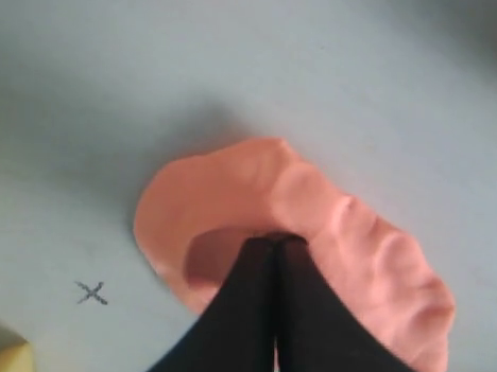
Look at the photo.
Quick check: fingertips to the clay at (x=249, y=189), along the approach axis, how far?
0.6 inches.

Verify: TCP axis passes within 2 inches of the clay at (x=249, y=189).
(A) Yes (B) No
A

